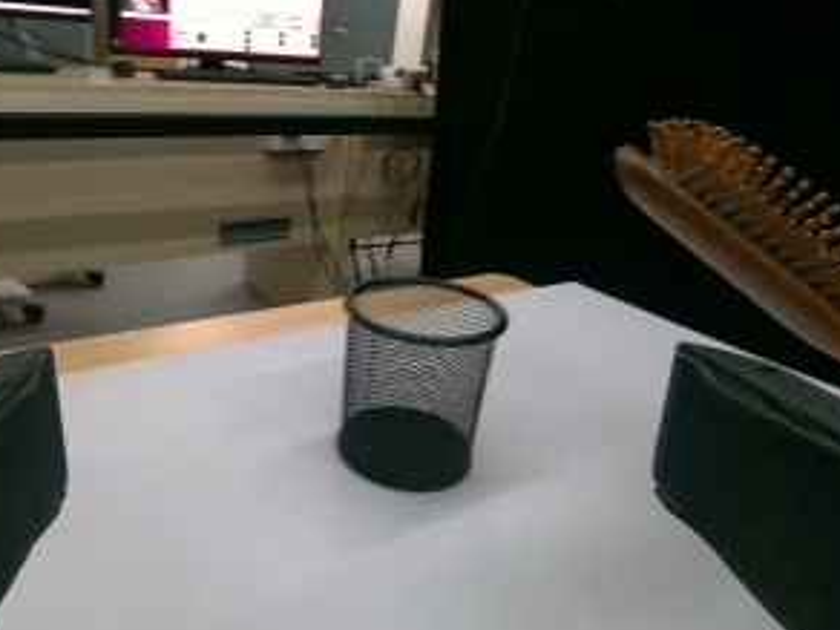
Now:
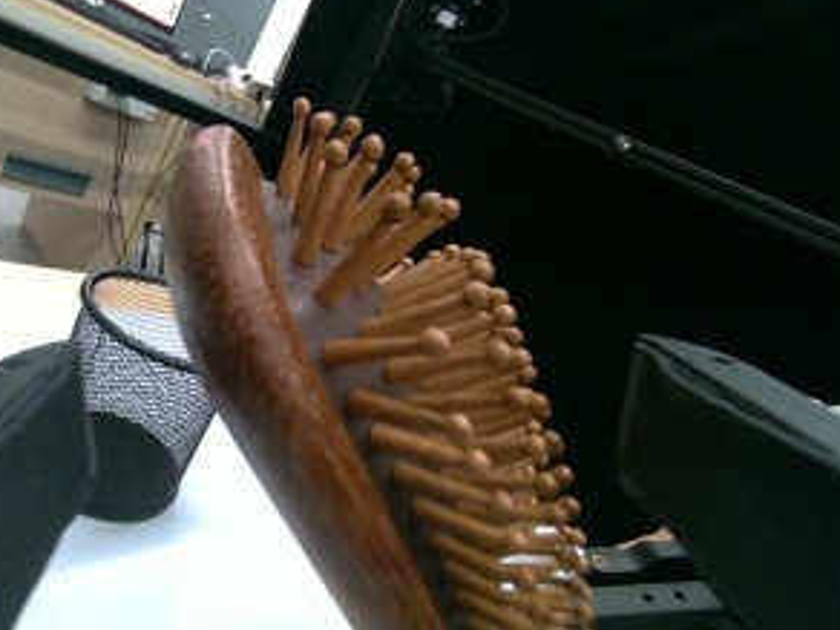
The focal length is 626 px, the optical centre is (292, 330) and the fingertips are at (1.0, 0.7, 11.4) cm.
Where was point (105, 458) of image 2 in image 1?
[393, 443]
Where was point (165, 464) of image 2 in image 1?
[452, 436]
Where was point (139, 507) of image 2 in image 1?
[441, 476]
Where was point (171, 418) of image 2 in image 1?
[450, 394]
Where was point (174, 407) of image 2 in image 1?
[451, 380]
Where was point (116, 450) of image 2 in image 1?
[401, 434]
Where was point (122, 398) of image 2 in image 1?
[400, 388]
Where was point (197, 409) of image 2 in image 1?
[469, 380]
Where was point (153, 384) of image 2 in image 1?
[427, 367]
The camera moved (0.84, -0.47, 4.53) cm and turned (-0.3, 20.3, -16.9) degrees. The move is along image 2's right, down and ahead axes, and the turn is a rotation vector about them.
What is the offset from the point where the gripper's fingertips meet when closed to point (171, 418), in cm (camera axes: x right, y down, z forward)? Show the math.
Same point in image 1: (450, 394)
Lens distortion: small
Corrected for the turn = (450, 394) rotated by (0.3, -20.3, 16.9) degrees = (203, 399)
Parallax in x = 203 - 171 = 32 px
Pixels from centre = 203 - 292 = -89 px
Depth = (focal length * move right - pixels from centre * move ahead) / parallax = (626 * 0.84 - (-89) * 4.53) / 32 = (525.84 - (-403.17)) / 32 = 929.01 / 32 = 29.0 cm
Right of the camera = (x - centre x) * depth / focal length = (171 - 292) * 29.0 / 626 = -5.6 cm
Down from the camera = (y - centre y) * depth / focal length = (418 - 330) * 29.0 / 626 = 4.1 cm
From the fingertips = (right, down, depth) - fingertips = (-5.6, 4.1, 29.0) - (1.0, 0.7, 11.4) = (-6.6, 3.4, 17.6) cm
Is that point where the fingertips would close? no
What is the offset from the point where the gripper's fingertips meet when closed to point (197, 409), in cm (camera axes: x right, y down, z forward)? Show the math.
Same point in image 1: (469, 380)
Lens distortion: small
Corrected for the turn = (469, 380) rotated by (0.3, -20.3, 16.9) degrees = (225, 391)
Parallax in x = 225 - 197 = 28 px
Pixels from centre = 225 - 292 = -67 px
Depth = (focal length * move right - pixels from centre * move ahead) / parallax = (626 * 0.84 - (-67) * 4.53) / 28 = (525.84 - (-303.51)) / 28 = 829.35 / 28 = 29.6 cm
Right of the camera = (x - centre x) * depth / focal length = (197 - 292) * 29.6 / 626 = -4.5 cm
Down from the camera = (y - centre y) * depth / focal length = (409 - 330) * 29.6 / 626 = 3.7 cm
From the fingertips = (right, down, depth) - fingertips = (-4.5, 3.7, 29.6) - (1.0, 0.7, 11.4) = (-5.5, 3.0, 18.2) cm
Is that point where the fingertips would close? no
